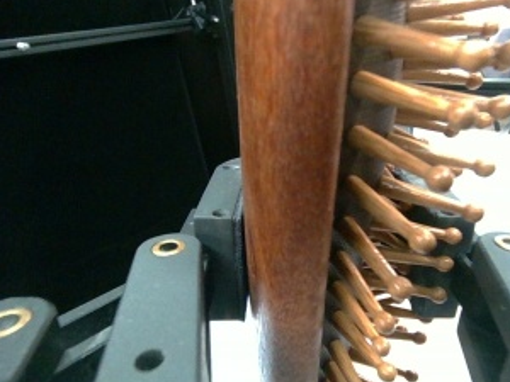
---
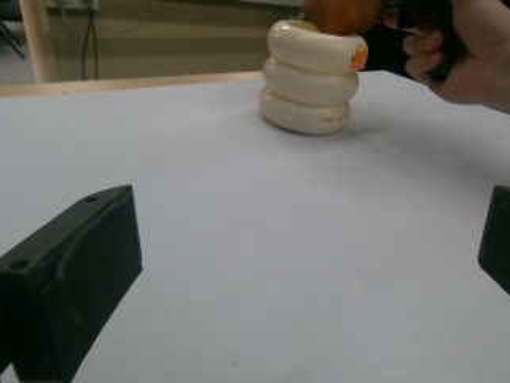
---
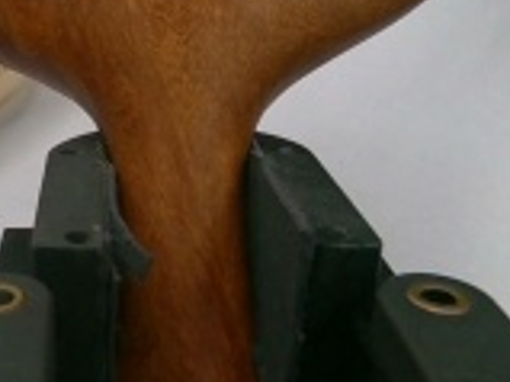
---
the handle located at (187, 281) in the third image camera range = 3.2in
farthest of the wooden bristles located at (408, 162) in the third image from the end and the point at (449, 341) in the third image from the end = The point at (449, 341) in the third image from the end
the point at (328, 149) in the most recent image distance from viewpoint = 10.2in
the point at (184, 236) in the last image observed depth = 3.2in
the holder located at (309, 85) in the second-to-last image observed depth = 13.2in
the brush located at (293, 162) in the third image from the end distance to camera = 2.4in
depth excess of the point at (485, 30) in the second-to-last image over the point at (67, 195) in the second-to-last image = 2.0in
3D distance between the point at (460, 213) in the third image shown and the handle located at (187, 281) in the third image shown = 6.9in
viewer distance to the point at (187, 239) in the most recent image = 3.2in
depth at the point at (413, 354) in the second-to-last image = 6.3in
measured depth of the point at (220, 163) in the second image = 11.6in
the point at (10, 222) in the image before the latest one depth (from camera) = 8.0in
